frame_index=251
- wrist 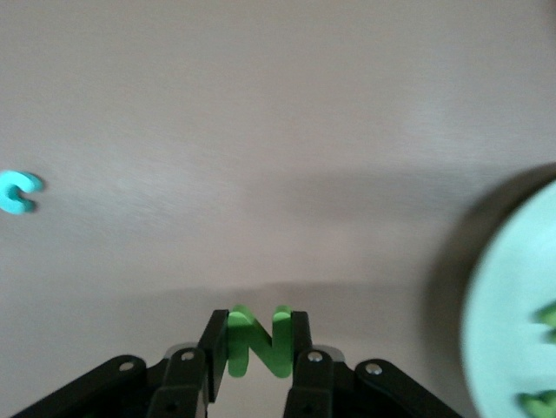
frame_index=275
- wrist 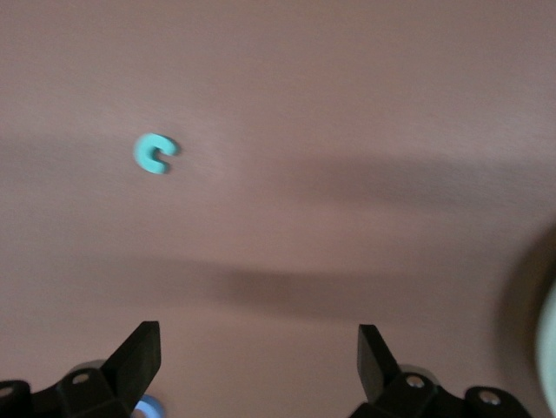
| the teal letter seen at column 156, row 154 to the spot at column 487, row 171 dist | 0.220 m |
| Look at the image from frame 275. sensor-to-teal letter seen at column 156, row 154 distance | 0.224 m |
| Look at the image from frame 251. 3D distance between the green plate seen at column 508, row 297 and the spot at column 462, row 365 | 0.052 m |
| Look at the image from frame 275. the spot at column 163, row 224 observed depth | 0.232 m |
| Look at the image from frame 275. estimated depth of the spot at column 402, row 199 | 0.225 m |
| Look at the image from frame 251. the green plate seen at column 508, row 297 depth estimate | 0.202 m |
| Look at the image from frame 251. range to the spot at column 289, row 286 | 0.207 m |
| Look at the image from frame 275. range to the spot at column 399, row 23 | 0.209 m |
